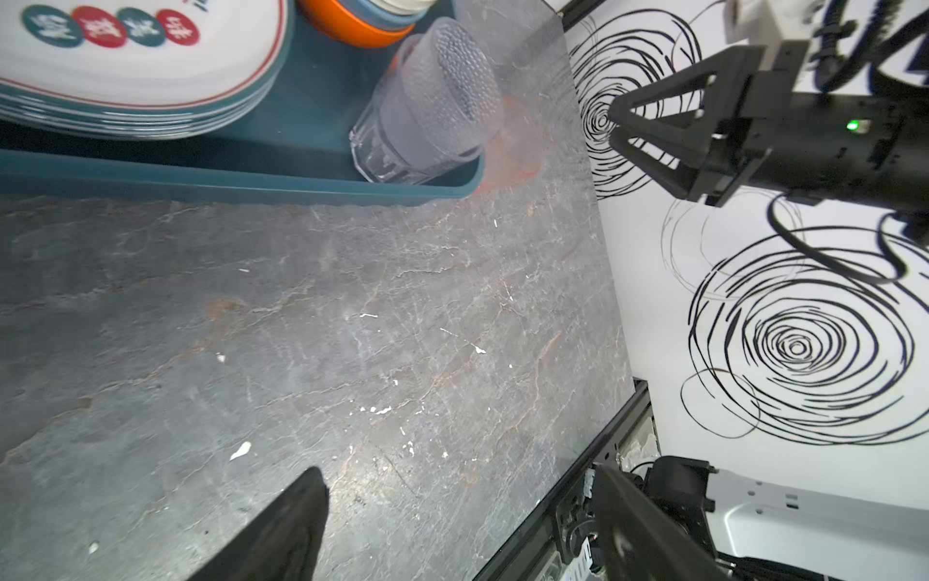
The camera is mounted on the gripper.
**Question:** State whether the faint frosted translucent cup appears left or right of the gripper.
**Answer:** left

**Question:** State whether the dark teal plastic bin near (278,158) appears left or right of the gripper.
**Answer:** left

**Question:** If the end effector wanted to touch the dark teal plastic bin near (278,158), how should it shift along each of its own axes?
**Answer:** left by 0.128 m, up by 0.066 m, forward by 0.190 m

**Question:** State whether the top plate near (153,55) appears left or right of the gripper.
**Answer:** left

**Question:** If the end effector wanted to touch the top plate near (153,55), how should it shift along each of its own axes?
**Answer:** left by 0.158 m, up by 0.117 m, forward by 0.144 m

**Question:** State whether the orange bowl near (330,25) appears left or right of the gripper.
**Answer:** left

